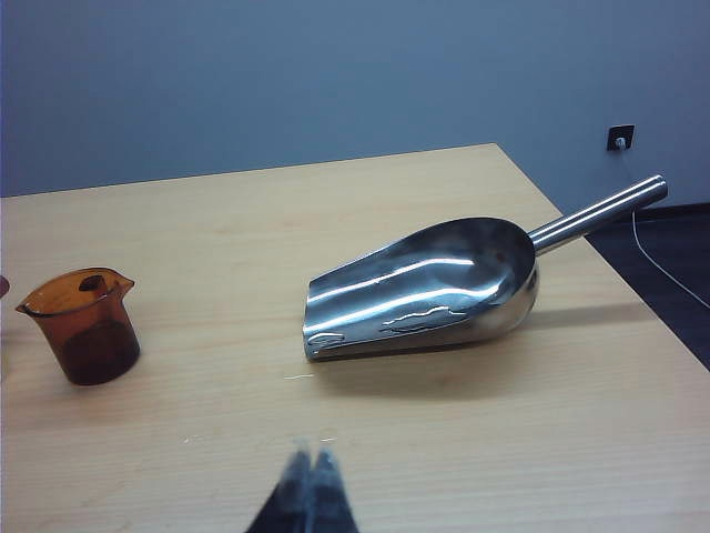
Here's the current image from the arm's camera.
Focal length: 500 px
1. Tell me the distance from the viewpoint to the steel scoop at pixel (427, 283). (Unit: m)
0.37 meters
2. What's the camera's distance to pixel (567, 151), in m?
1.84 meters
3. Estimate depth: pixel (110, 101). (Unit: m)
1.58 meters
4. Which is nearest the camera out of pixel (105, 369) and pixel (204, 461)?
pixel (204, 461)
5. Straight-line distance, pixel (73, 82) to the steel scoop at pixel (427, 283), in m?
1.60 meters
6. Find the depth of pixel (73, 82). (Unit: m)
1.54 meters
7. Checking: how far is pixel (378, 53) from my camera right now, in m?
1.60 meters
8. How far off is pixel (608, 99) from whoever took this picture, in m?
1.76 meters
